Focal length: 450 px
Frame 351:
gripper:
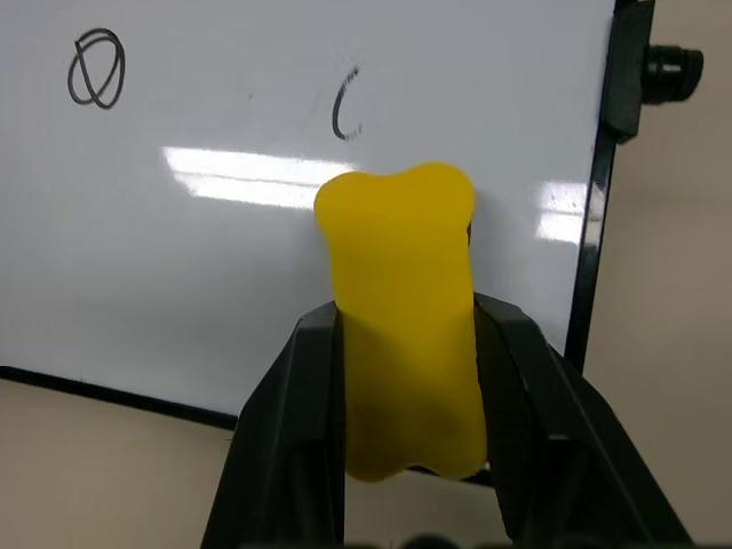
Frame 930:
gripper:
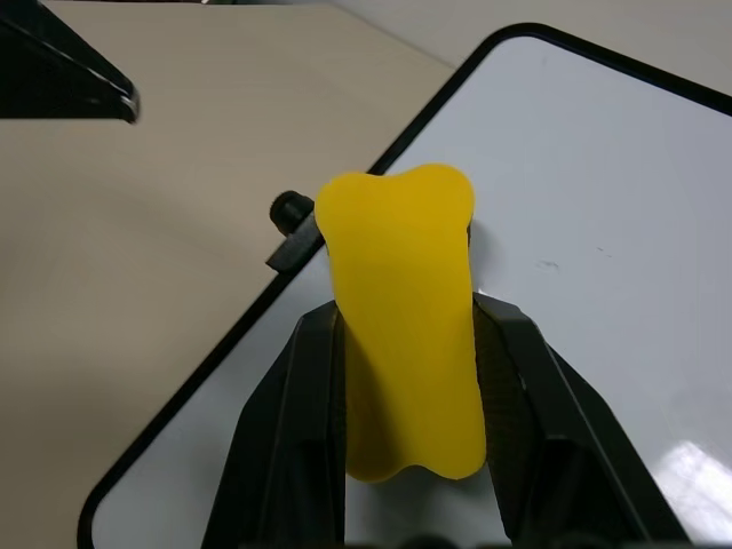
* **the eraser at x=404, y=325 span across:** 2.6cm
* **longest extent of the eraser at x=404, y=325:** 6.2cm
